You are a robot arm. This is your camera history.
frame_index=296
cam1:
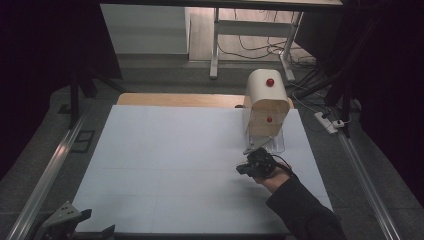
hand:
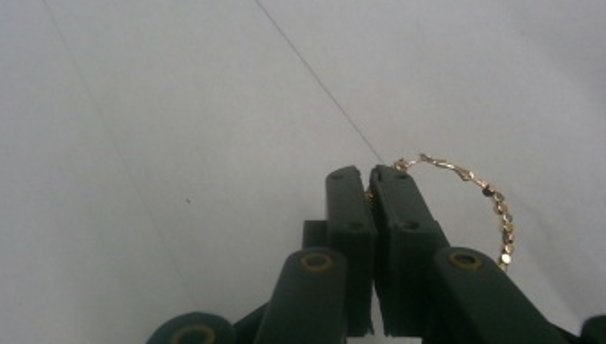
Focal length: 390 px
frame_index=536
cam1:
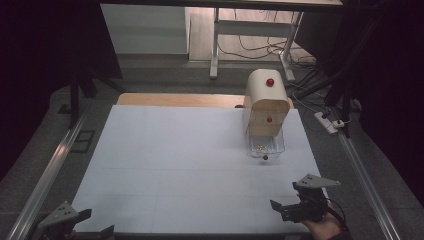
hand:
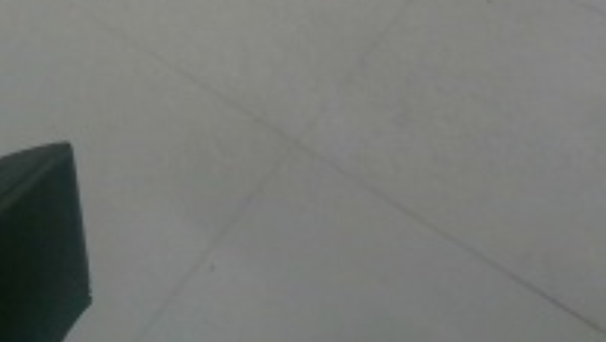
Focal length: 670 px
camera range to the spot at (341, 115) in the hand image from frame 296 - 16.8 cm
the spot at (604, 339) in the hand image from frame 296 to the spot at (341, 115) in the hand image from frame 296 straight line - 12.8 cm
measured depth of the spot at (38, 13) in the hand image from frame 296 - 21.4 cm
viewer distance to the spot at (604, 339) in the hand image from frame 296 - 5.1 cm
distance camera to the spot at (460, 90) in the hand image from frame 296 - 16.3 cm
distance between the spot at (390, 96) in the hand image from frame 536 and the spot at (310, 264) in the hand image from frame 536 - 5.9 cm
